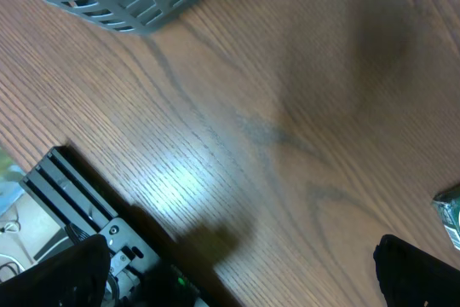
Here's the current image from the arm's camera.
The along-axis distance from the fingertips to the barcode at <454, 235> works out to 15.7 cm.
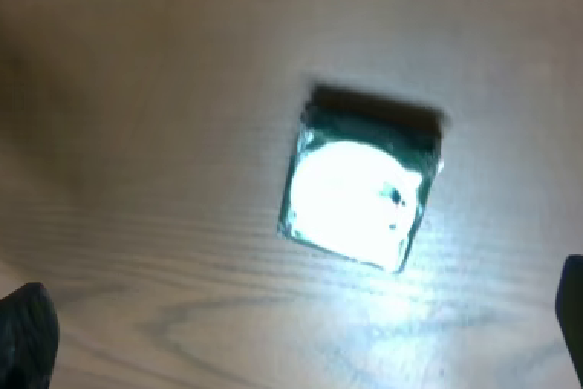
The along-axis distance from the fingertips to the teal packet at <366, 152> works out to 12.1 cm.
